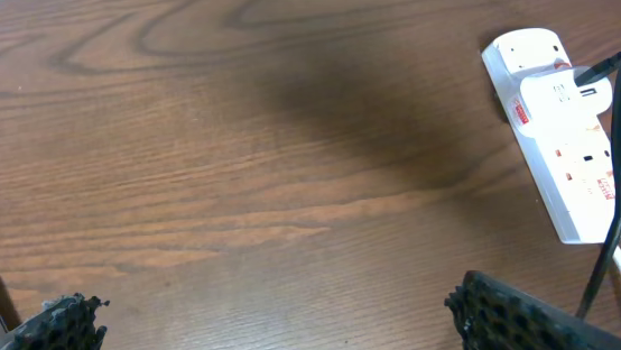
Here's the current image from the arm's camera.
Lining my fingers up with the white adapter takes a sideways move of 24.2 cm to the right.
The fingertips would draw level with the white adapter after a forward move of 23.1 cm.
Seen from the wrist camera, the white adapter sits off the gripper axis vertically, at 0.4 cm up.
